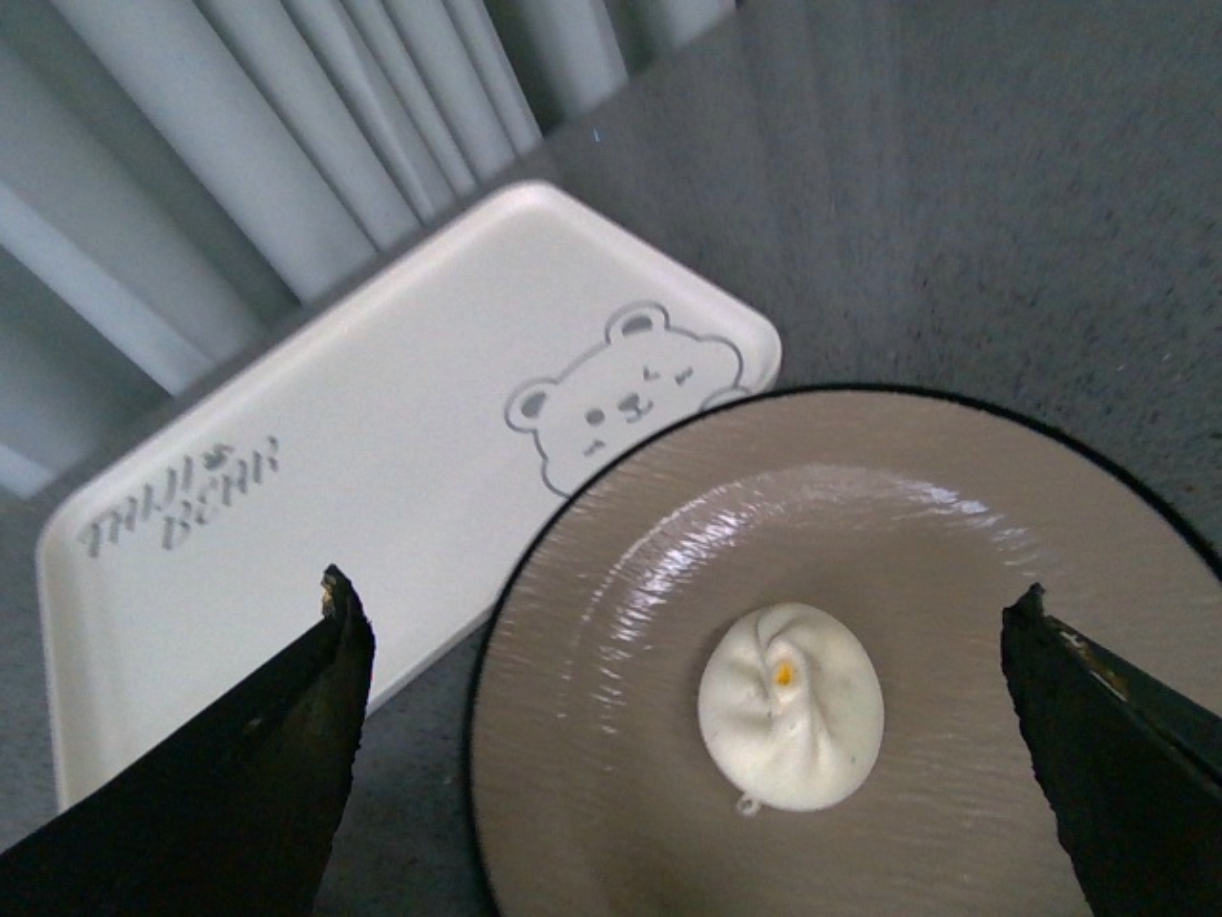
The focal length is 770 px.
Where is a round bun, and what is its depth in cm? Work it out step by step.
Position in the image: (789, 707)
Edges: (791, 602), (791, 810)
Span in the image = 810 - 602 = 208 px
Actual span ≈ 5.8 cm
Distance = focal length × actual span / span in the image = 770 × 5.8 / 208 = 21.5 cm
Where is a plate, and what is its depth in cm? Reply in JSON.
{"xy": [953, 495], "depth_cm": 24.8}
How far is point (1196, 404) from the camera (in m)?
0.274
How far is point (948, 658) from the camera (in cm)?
22.9
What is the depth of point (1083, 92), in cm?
39.8
